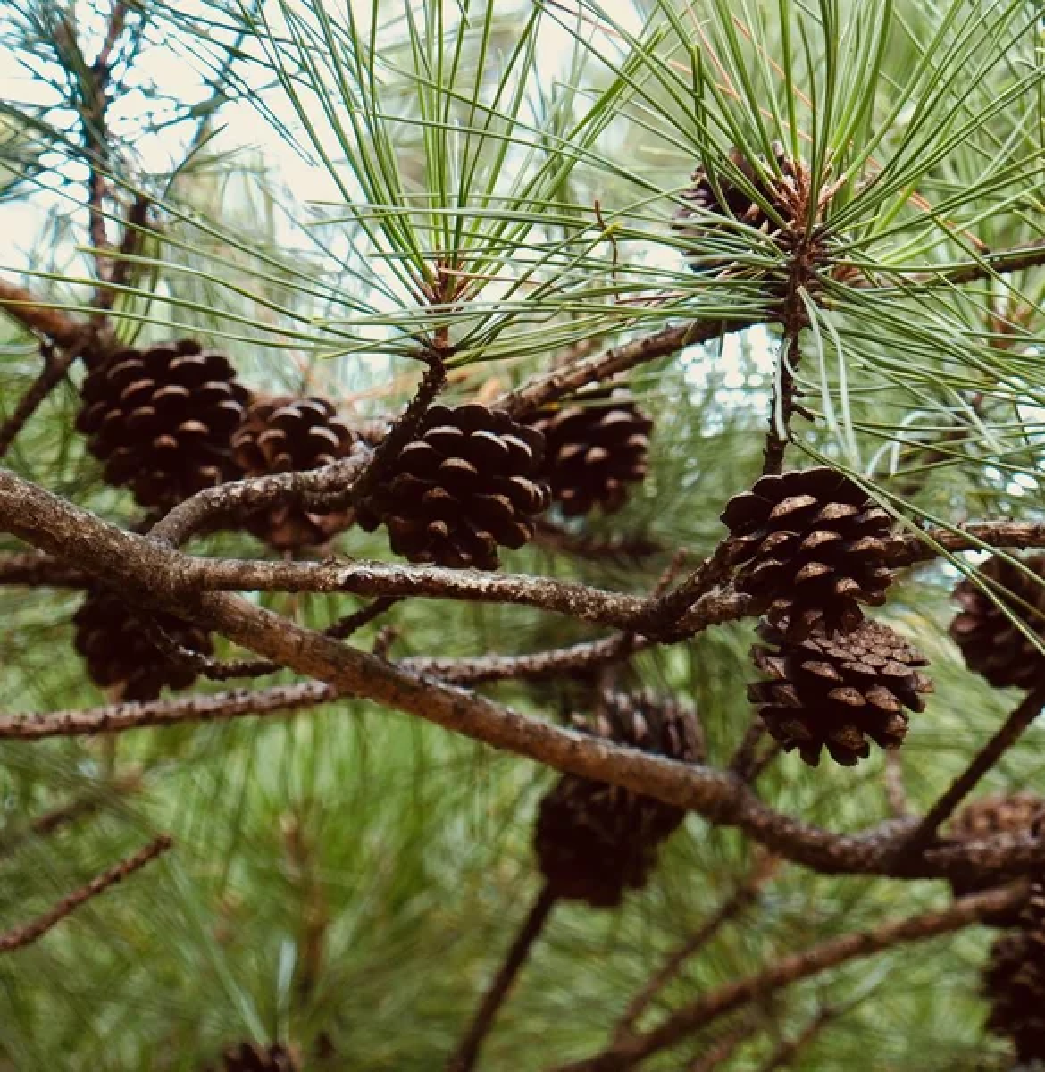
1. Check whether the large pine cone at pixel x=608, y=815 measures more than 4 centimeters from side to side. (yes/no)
yes
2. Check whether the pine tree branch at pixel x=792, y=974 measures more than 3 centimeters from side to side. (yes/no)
no
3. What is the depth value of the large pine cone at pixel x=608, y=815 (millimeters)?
The camera is 880 millimeters from the large pine cone at pixel x=608, y=815.
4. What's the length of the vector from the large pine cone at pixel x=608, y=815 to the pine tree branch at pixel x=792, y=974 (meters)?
roughly 0.109 meters
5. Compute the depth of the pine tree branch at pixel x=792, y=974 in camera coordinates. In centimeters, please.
The depth is 90.8 centimeters.
